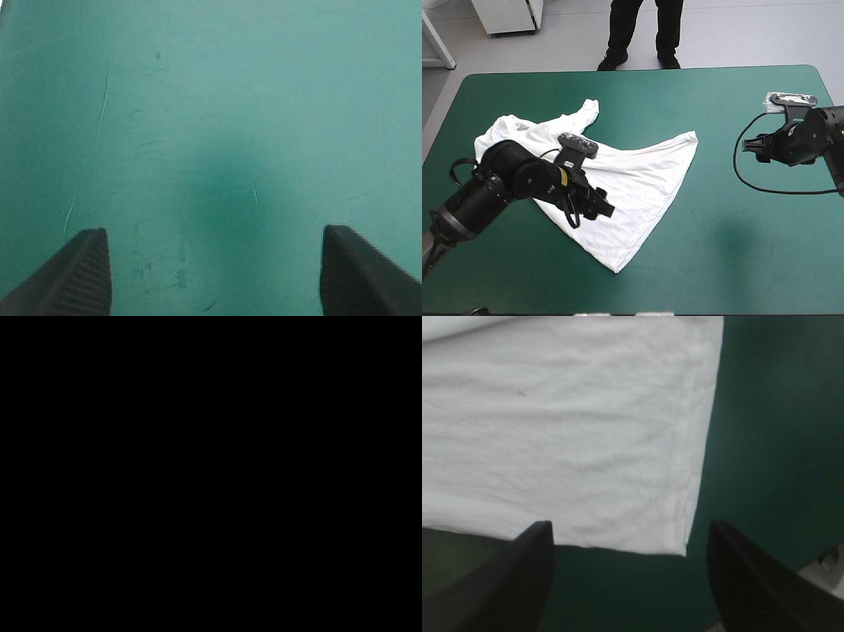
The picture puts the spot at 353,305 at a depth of 10.0 centimeters.
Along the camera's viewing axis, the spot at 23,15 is 30.1 centimeters out.
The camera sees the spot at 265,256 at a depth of 29.8 centimeters.
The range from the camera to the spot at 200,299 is 29.8 centimeters.
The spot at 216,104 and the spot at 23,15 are 13.3 centimeters apart.
